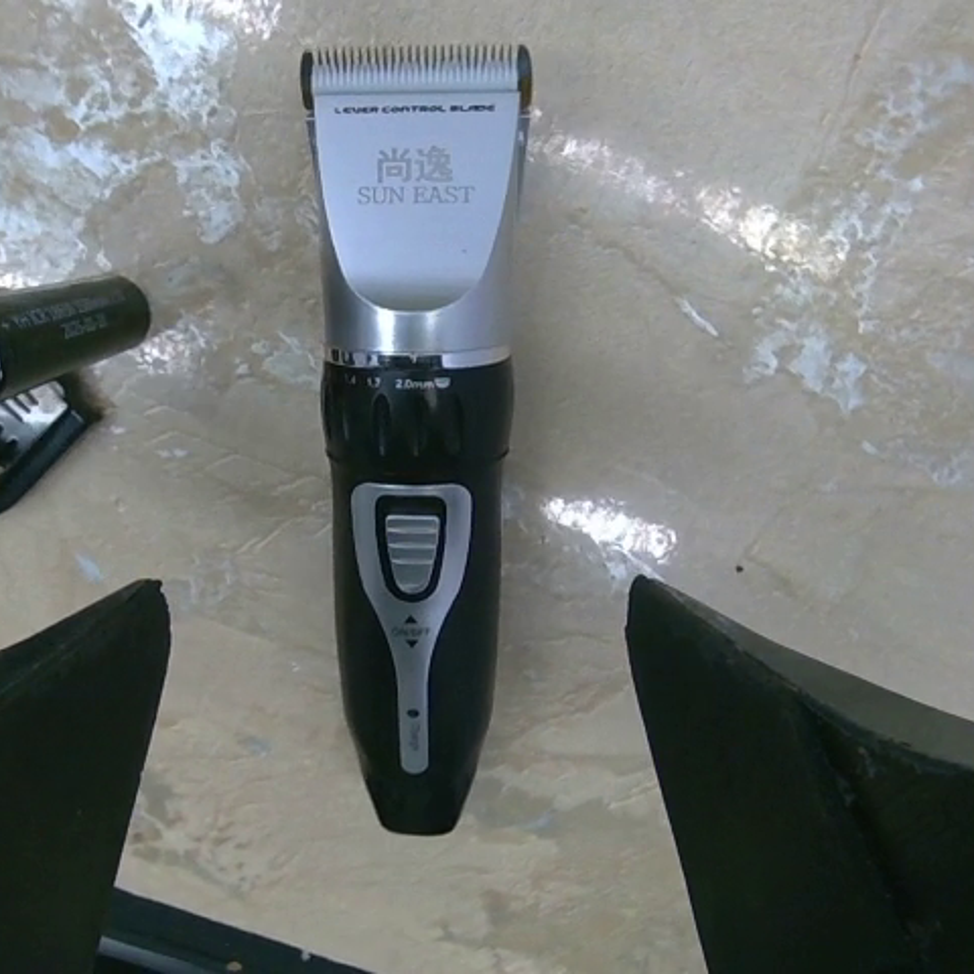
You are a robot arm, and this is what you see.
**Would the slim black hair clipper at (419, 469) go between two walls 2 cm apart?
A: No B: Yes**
A

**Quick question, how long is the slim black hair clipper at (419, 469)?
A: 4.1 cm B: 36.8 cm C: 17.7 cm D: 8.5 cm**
C

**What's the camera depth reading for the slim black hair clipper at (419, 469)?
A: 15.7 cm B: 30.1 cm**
A

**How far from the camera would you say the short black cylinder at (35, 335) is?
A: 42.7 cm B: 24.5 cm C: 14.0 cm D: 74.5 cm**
C

